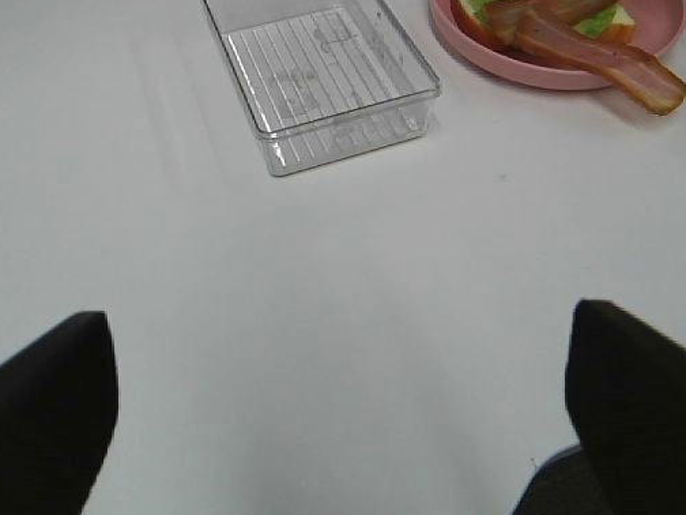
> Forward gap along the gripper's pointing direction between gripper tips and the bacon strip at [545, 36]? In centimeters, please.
41.4
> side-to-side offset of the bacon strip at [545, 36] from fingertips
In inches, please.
right by 6.4
